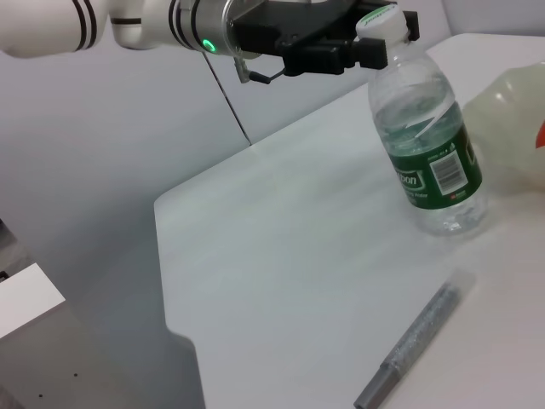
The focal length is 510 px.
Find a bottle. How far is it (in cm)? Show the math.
Location: (417, 114)
Edges: (381, 137), (458, 105)
Span in pixels = √((458 − 381)² + (137 − 105)²) = 83 px
True span ≈ 6.1 cm
Depth = focal length × true span ÷ span in pixels = 510 × 6.1 ÷ 83 = 37.5 cm
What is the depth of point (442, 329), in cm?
34.3
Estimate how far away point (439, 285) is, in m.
0.378
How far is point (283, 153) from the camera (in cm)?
76.4
